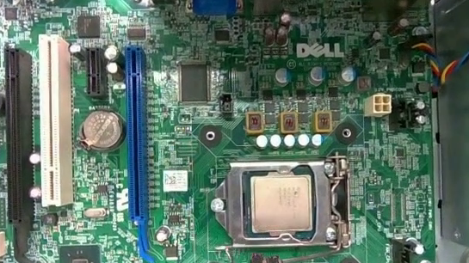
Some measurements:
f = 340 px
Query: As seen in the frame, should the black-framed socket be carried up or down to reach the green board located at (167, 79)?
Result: Up.
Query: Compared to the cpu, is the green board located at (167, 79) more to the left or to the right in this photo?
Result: Left.
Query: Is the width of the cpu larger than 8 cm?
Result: No.
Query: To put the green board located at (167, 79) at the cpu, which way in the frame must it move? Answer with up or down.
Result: Down.
